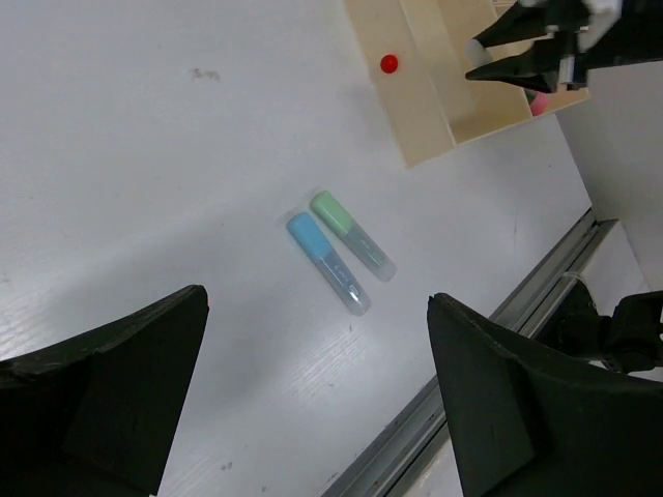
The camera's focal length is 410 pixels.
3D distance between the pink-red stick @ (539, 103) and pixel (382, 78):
11 in.
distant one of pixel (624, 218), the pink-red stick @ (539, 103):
Pixel (624, 218).
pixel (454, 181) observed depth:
21 in.
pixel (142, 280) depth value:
12 in.
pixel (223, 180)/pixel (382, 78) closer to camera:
Pixel (223, 180).
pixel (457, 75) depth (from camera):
22 in.
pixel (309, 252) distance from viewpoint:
15 in.
